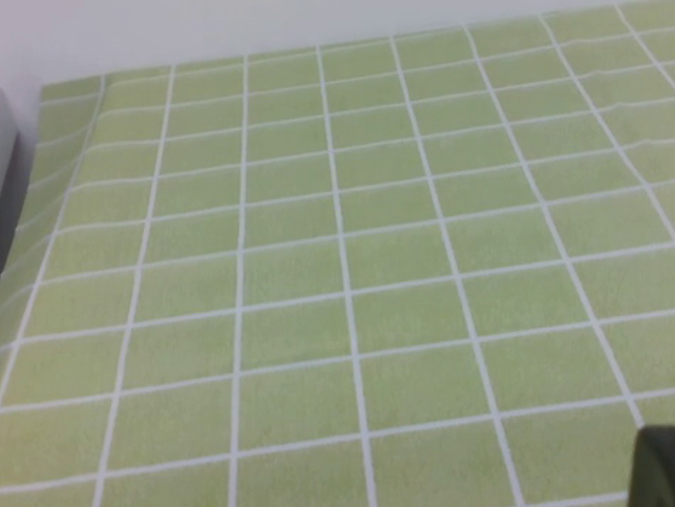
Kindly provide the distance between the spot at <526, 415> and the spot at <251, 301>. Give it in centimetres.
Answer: 14.9 centimetres
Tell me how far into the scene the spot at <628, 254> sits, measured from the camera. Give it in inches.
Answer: 16.0 inches
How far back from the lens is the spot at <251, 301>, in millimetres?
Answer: 421 millimetres
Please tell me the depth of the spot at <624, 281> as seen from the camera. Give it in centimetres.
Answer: 39.1 centimetres
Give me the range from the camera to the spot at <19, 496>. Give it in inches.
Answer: 13.7 inches
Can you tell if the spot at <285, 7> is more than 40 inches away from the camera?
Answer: no
